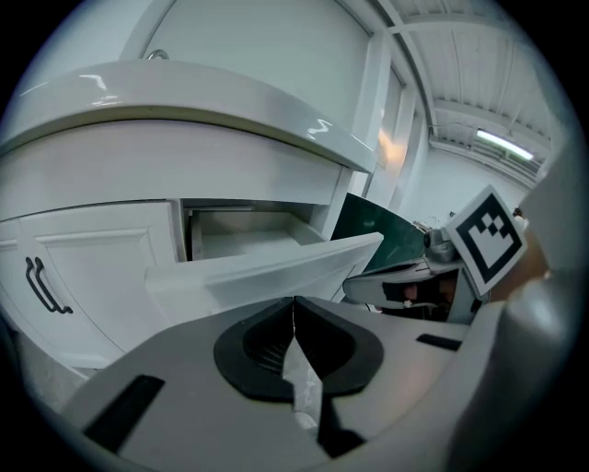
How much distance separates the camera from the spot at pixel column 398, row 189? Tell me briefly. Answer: It's roughly 195 cm from the lens.
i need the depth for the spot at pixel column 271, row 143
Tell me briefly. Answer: The depth is 16 cm.
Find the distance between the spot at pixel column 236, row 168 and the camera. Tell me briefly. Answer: The depth is 16 cm.
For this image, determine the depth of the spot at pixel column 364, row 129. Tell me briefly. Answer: Looks like 88 cm.
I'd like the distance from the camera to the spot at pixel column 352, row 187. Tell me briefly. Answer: About 107 cm from the camera.
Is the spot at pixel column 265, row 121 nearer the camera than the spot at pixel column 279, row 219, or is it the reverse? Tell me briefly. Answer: The spot at pixel column 265, row 121 is the nearer one.
